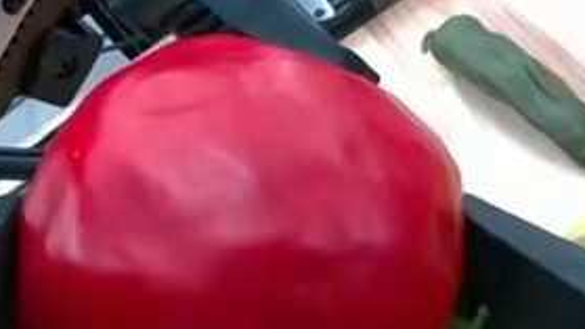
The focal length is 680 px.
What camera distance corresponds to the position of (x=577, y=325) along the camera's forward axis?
0.082 meters

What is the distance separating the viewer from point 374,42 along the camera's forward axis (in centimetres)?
51.3

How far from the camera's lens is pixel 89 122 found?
87 mm

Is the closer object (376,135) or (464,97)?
(376,135)

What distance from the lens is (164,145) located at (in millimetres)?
82

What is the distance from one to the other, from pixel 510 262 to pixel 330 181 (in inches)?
1.03

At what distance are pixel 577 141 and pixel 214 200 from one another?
1.038 ft

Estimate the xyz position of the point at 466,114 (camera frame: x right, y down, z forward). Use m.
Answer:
(0.101, -0.031, 0.428)

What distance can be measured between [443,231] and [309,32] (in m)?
0.034

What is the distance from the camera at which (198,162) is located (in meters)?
0.081

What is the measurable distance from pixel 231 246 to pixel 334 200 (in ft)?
0.044

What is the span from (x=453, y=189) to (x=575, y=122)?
291 mm

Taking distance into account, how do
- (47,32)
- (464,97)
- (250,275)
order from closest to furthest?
(250,275), (47,32), (464,97)

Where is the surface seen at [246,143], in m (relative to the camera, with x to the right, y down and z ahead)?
(-0.006, -0.003, 0.083)

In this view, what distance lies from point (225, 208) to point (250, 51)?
2.4 centimetres

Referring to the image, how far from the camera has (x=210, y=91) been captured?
86 millimetres

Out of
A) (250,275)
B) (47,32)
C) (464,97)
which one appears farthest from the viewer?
(464,97)

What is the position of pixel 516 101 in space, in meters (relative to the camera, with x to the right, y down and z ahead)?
(0.115, -0.034, 0.382)

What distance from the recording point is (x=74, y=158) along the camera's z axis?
8.4 cm

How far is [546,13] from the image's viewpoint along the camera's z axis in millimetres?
446

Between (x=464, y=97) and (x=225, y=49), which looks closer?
(x=225, y=49)

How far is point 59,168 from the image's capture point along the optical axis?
8.6cm
